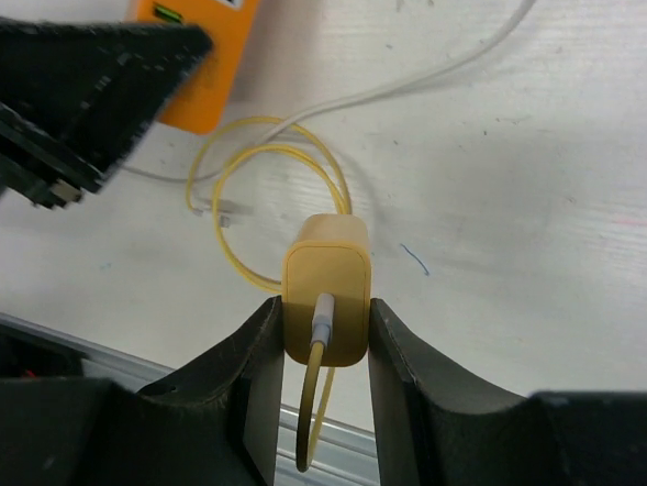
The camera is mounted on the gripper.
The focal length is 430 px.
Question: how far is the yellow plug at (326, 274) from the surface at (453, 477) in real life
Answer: It comes to 0.088 metres.

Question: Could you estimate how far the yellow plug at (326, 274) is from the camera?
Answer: 0.132 metres or so.

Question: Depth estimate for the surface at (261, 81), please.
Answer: Somewhere near 0.257 metres.

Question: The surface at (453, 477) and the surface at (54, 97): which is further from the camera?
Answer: Farther: the surface at (54, 97)

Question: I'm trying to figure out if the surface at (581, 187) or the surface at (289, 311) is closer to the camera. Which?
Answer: The surface at (289, 311) is the nearer one.

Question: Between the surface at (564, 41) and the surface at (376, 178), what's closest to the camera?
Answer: Should be the surface at (564, 41).

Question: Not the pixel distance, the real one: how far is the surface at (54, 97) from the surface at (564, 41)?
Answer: approx 0.219 metres

